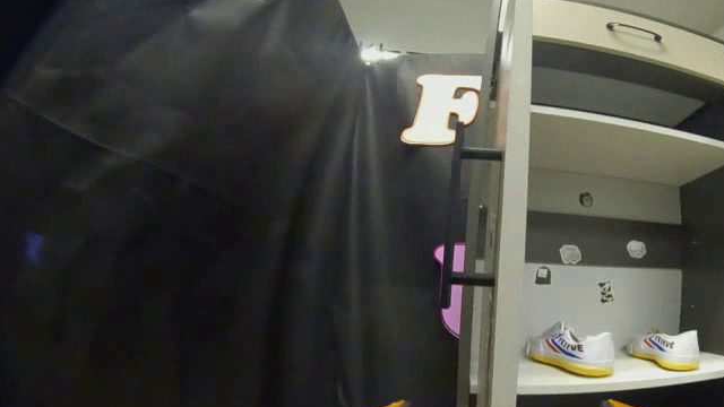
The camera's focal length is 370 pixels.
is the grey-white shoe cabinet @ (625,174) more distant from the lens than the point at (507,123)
Yes

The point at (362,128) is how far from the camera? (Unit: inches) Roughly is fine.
Looks like 44 inches.

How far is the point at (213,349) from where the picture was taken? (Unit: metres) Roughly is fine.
0.54 metres or so.

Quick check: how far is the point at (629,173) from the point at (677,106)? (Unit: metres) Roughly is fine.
Just about 0.21 metres.

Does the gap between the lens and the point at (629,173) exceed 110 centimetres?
No

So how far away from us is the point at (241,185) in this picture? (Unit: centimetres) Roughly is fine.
It's about 64 centimetres away.

